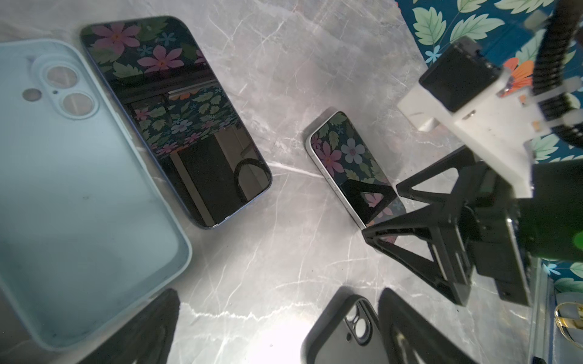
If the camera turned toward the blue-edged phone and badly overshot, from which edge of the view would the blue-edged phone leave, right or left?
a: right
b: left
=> a
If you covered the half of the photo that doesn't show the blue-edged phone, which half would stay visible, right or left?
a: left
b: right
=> a
